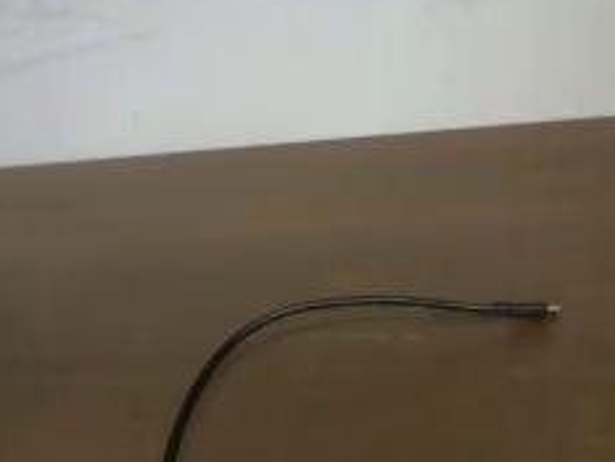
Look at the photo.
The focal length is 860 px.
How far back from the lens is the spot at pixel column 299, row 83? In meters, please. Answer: Roughly 0.642 m from the viewpoint.
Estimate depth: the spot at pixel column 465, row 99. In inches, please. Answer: Roughly 24.1 in.
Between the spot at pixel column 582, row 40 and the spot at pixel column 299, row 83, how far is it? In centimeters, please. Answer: ~20.7 cm
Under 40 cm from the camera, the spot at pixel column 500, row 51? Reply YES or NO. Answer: NO
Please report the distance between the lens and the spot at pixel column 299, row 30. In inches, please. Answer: 24.5 in or so.
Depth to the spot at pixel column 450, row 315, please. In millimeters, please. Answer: It's 428 mm away.
